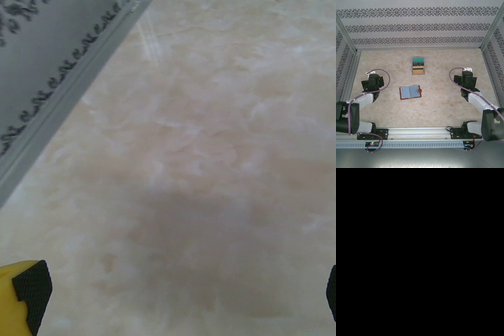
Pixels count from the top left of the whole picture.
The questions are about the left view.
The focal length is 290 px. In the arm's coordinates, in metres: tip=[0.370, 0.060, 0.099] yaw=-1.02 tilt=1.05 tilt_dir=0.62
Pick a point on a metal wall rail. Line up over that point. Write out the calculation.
Metal wall rail: at (46, 120)
Spot straight below the gripper: (206, 314)
Offset right in the image ≈ -0.159 m
Offset up in the image ≈ 0.182 m
Image right, in the arm's axes = (cos(yaw), sin(yaw)) = (cos(-1.02), sin(-1.02)) = (0.523, -0.852)
Image up, in the arm's axes = (-sin(yaw), cos(yaw)) = (0.852, 0.523)
Move = offset right × image right + offset up × image up = -0.159 × (0.523, -0.852) + 0.182 × (0.852, 0.523) = (0.072, 0.231) m
Goal = tip + move = (0.370, 0.060) + (0.072, 0.231) = (0.442, 0.291) m
Length of the move = √(0.072² + 0.231²) = 0.242 m
Lined up before the move (within 0.02 m)? 0.242 ≥ 0.02, so no
